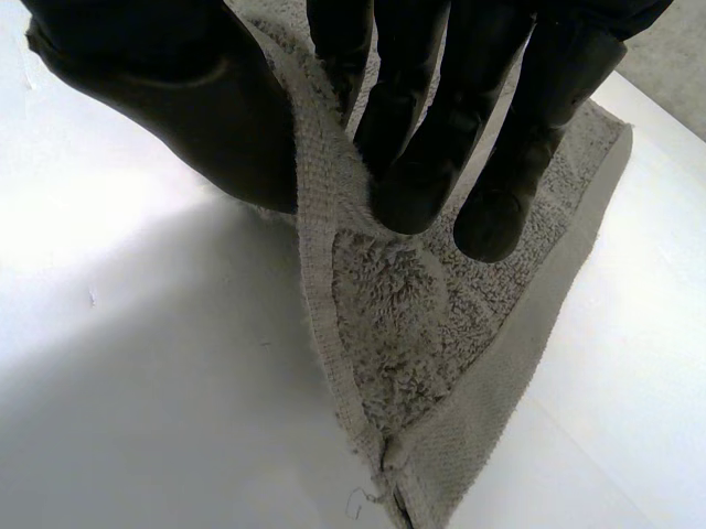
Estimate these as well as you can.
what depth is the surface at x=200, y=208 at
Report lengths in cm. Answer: approximately 14.9 centimeters
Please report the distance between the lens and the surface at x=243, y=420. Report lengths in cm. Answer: approximately 11.8 centimeters
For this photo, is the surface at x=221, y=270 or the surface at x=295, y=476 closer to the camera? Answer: the surface at x=295, y=476
